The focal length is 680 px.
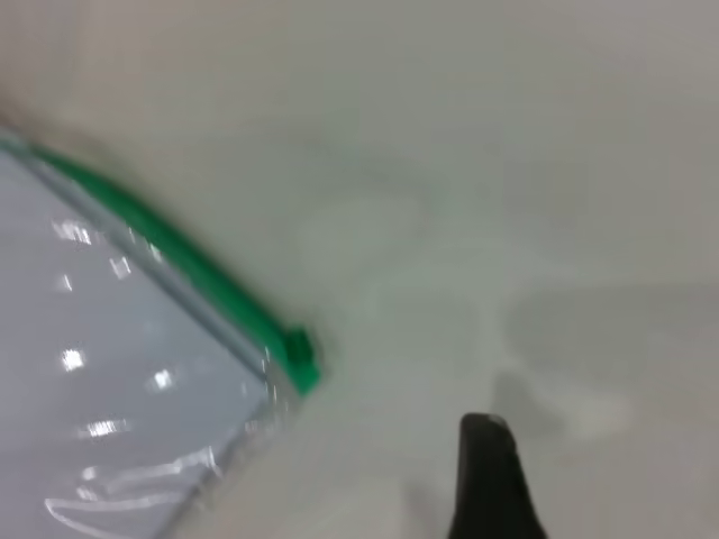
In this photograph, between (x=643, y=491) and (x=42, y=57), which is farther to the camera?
(x=42, y=57)

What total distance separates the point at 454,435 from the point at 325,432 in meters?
0.042

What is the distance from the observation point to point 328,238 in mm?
230

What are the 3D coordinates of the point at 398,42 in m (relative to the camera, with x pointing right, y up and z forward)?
(0.015, 0.078, 0.229)

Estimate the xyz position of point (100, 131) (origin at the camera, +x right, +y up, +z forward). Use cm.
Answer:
(-8.9, 5.1, 24.2)

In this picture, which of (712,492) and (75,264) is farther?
(75,264)

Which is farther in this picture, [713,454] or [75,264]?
[75,264]

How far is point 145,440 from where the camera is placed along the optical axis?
23.5 cm

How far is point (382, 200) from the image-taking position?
22.8 cm

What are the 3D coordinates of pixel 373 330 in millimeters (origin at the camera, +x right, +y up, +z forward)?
(7, -18, 226)

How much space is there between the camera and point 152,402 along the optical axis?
23.5cm

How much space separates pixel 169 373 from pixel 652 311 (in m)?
0.159

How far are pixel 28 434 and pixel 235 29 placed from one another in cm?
15.8

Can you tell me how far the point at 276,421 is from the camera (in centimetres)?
22.9

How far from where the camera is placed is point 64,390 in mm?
239

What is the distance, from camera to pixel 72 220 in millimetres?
242

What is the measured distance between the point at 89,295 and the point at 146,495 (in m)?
0.071

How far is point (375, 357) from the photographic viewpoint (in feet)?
0.741

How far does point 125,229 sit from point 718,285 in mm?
194

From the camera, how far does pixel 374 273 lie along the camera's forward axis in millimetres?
227

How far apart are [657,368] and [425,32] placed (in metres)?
0.131
